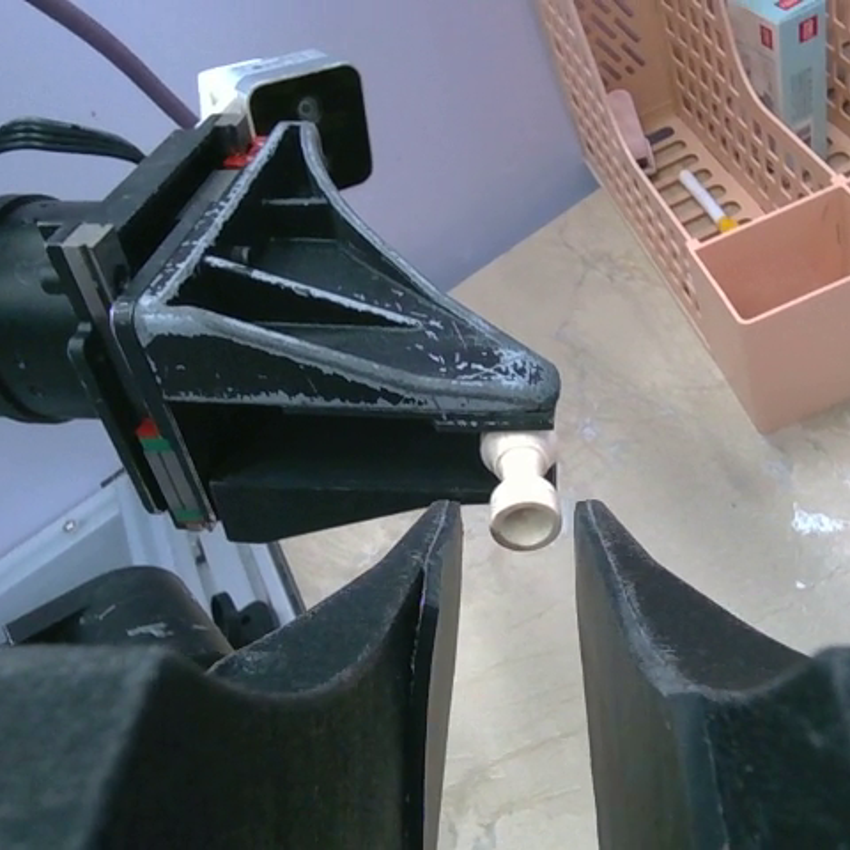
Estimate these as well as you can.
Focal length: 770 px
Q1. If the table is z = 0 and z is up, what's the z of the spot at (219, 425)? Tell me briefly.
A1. It's 251 mm up.

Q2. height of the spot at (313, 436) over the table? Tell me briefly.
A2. It's 241 mm up.

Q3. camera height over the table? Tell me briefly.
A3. It's 355 mm up.

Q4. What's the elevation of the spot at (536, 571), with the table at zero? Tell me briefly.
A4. Its height is 0 mm.

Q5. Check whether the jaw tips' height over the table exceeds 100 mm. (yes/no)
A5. Yes.

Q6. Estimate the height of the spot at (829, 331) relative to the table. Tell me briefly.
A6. Its height is 61 mm.

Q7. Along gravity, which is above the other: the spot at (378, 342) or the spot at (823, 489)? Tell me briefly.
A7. The spot at (378, 342) is higher.

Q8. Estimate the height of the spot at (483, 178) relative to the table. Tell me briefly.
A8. It's 39 mm up.

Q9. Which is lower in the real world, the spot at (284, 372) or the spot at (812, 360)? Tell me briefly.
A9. It's the spot at (812, 360).

